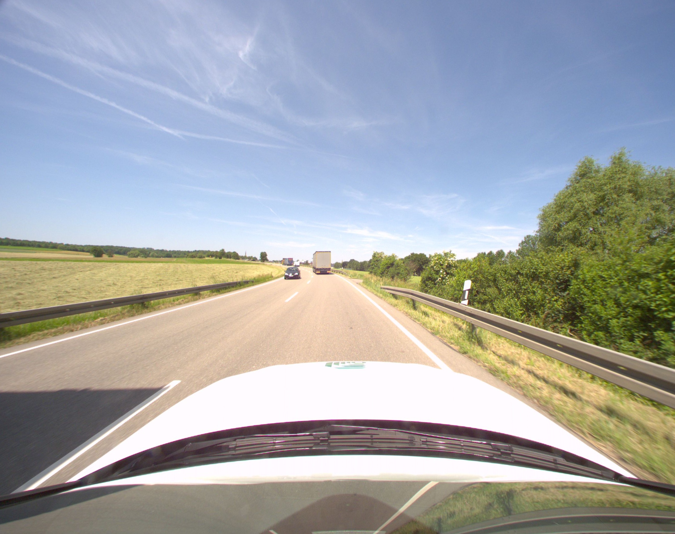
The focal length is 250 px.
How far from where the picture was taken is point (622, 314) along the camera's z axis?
637 centimetres

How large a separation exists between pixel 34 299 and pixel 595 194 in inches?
1426

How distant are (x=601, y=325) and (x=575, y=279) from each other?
1772 mm

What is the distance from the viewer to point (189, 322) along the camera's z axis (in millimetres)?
7161

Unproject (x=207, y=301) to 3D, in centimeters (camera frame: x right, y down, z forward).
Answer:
(-633, 165, 1188)

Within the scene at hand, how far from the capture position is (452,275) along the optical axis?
17675mm

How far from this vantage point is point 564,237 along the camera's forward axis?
25.9m

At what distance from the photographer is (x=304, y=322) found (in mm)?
7012

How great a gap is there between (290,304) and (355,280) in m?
14.8

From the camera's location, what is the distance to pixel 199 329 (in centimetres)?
629

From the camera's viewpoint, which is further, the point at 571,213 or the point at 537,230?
the point at 537,230

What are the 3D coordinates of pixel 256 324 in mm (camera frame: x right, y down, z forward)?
(-2319, 1575, 6850)

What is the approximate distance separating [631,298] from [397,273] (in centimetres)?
2367

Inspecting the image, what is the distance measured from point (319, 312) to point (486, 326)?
525 cm

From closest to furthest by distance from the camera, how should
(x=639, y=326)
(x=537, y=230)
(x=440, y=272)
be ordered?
(x=639, y=326) < (x=440, y=272) < (x=537, y=230)

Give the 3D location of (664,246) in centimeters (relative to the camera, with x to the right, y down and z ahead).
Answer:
(750, -43, 587)

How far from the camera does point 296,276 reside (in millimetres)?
31143

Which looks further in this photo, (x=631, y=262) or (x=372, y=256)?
(x=372, y=256)

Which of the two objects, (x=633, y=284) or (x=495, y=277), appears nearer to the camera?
(x=633, y=284)

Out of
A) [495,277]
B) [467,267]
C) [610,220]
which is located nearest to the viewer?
[495,277]

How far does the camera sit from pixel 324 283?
2207cm

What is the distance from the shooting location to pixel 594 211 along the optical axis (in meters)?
26.5

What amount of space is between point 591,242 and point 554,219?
4308mm
